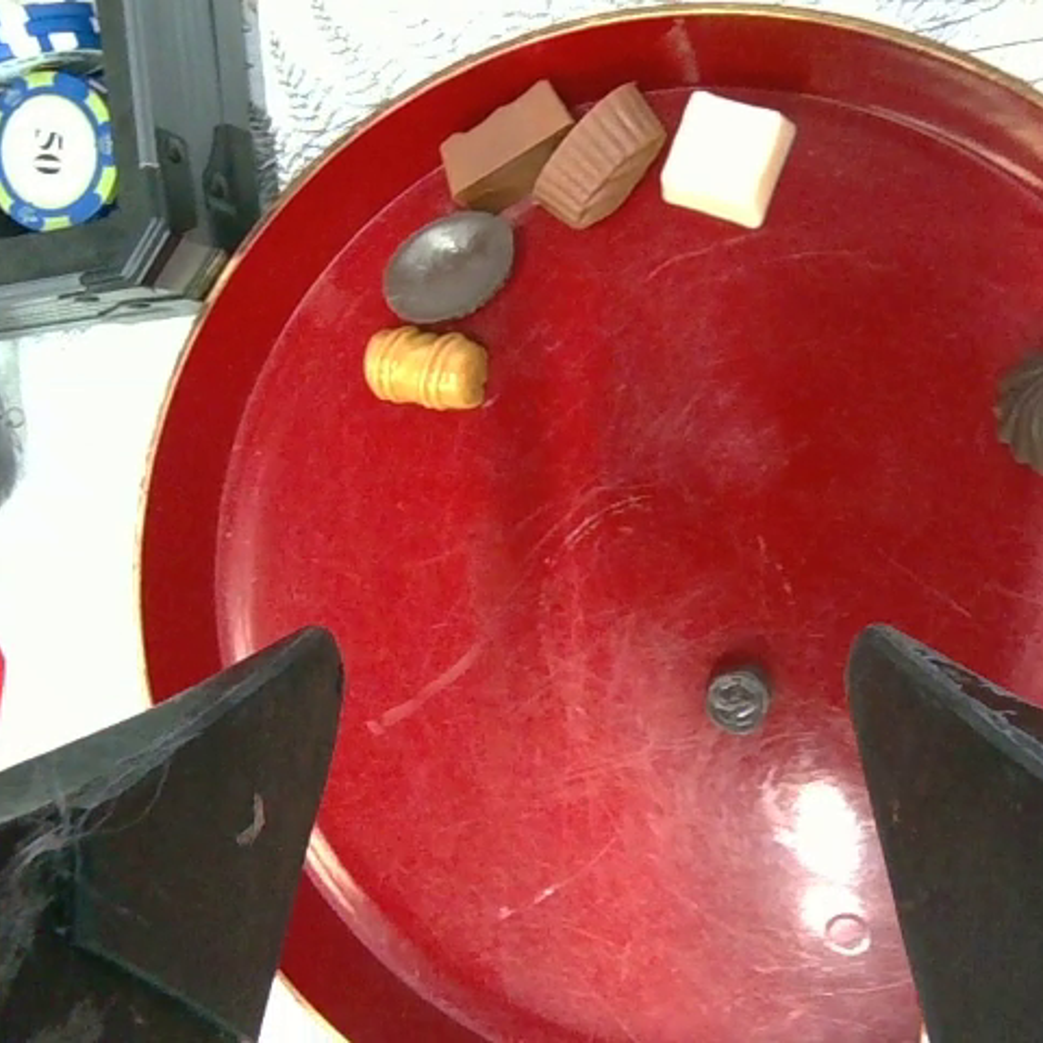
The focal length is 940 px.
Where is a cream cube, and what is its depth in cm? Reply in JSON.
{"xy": [733, 142], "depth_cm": 22.7}
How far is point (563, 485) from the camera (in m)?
0.261
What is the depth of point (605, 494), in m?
0.258
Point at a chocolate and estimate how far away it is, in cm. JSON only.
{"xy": [496, 153], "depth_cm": 23.6}
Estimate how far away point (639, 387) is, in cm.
25.3
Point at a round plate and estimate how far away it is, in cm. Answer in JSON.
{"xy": [726, 487], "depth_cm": 25.0}
